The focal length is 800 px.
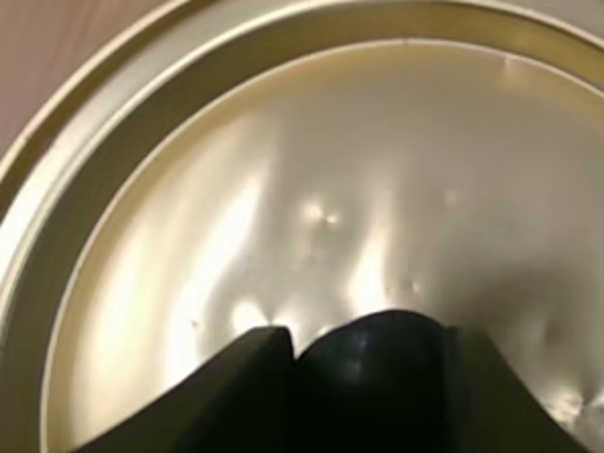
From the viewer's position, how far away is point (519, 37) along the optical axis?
15.0cm

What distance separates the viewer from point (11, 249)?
0.563 feet

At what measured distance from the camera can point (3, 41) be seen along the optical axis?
0.276 metres

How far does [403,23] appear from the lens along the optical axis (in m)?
0.154

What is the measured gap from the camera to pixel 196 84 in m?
0.163

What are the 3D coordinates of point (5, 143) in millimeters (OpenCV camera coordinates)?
(-91, -27, 266)

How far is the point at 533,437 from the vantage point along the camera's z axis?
0.079 meters

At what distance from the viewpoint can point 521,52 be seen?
0.151m

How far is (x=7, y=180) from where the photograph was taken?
0.174 meters

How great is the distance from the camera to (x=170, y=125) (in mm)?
168
